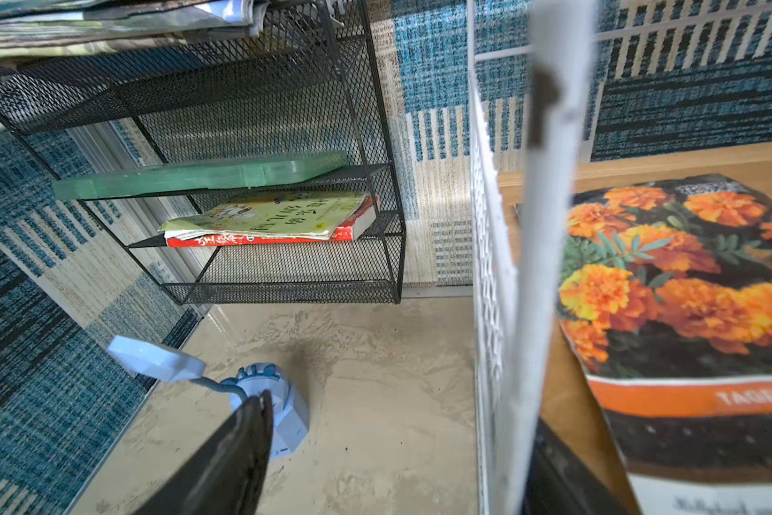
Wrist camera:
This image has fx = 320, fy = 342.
what is distance of the marigold bag @ [705, 300] to the camera Around 11.3 centimeters.
In the wrist-mounted camera's picture, how far above or below the tool's aim does the marigold bag @ [705, 300] appear? Up 1.6 centimeters.
The marigold bag @ [705, 300], left of the hand or right of it? Right.
